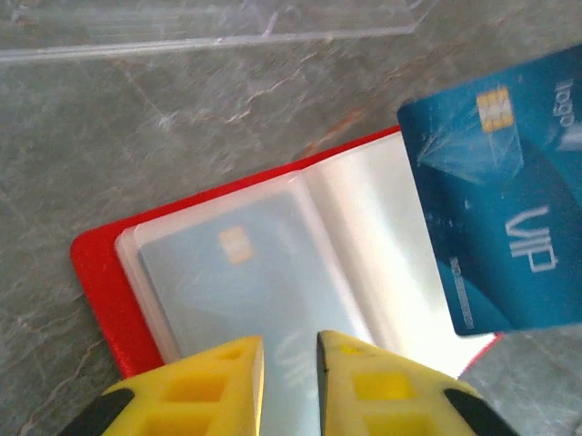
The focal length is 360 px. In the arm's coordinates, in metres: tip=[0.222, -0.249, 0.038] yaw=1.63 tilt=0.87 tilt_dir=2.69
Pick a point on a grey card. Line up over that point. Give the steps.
Grey card: at (232, 272)
Spot straight below the gripper: (251, 345)
Gap right in the image ~ -0.011 m
Gap up in the image ~ 0.022 m
Image right, in the arm's axes = (cos(yaw), sin(yaw)) = (cos(1.63), sin(1.63)) = (-0.059, 0.998)
Image up, in the arm's axes = (-sin(yaw), cos(yaw)) = (-0.998, -0.059)
Move = gap right * image right + gap up * image up = -0.011 * (-0.059, 0.998) + 0.022 * (-0.998, -0.059) = (-0.021, -0.012) m
Goal = tip + move = (0.222, -0.249) + (-0.021, -0.012) = (0.201, -0.261) m
Distance to move = sqrt((-0.021)**2 + (-0.012)**2) = 0.024 m
Lined up before the move (within 0.02 m)? 0.024 >= 0.02, so no
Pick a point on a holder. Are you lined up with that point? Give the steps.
Holder: at (364, 236)
Spot straight below the gripper: (251, 345)
Gap right in the image ~ 0.039 m
Gap up in the image ~ 0.038 m
Image right, in the arm's axes = (cos(yaw), sin(yaw)) = (cos(1.63), sin(1.63)) = (-0.059, 0.998)
Image up, in the arm's axes = (-sin(yaw), cos(yaw)) = (-0.998, -0.059)
Move = gap right * image right + gap up * image up = 0.039 * (-0.059, 0.998) + 0.038 * (-0.998, -0.059) = (-0.040, 0.037) m
Goal = tip + move = (0.222, -0.249) + (-0.040, 0.037) = (0.182, -0.212) m
Distance to move = sqrt((-0.040)**2 + 0.037**2) = 0.054 m
Lined up (within 0.02 m)? 0.054 >= 0.02, so no
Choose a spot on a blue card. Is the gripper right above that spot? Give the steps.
Blue card: at (500, 209)
Spot straight below the gripper: (251, 345)
Gap right in the image ~ 0.062 m
Gap up in the image ~ 0.040 m
Image right, in the arm's axes = (cos(yaw), sin(yaw)) = (cos(1.63), sin(1.63)) = (-0.059, 0.998)
Image up, in the arm's axes = (-sin(yaw), cos(yaw)) = (-0.998, -0.059)
Move = gap right * image right + gap up * image up = 0.062 * (-0.059, 0.998) + 0.040 * (-0.998, -0.059) = (-0.044, 0.060) m
Goal = tip + move = (0.222, -0.249) + (-0.044, 0.060) = (0.178, -0.189) m
Distance to move = sqrt((-0.044)**2 + 0.060**2) = 0.074 m
Lined up (within 0.02 m)? 0.074 >= 0.02, so no
